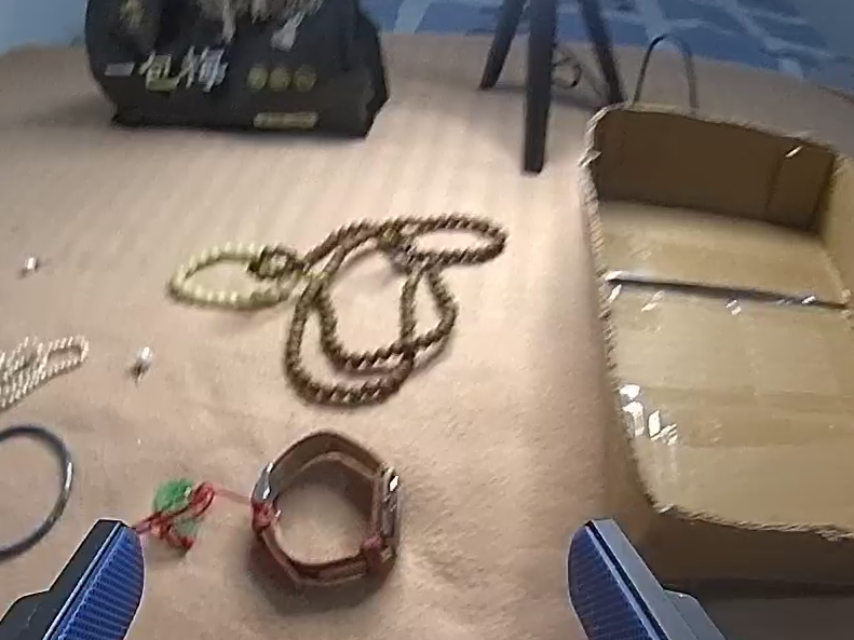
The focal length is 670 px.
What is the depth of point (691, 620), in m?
0.08
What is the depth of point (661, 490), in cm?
23.8
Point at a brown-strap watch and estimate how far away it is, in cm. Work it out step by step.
Position in the image: (306, 454)
Endpoints: (253, 508), (398, 508)
Size in pixels = 398 − 253 = 145 px
Physical size ≈ 5.4 cm
Depth = focal length × physical size / size in pixels = 670 × 5.4 / 145 = 25.0 cm
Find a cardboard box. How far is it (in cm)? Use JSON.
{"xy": [798, 400], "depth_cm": 25.9}
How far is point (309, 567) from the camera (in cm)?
22.7
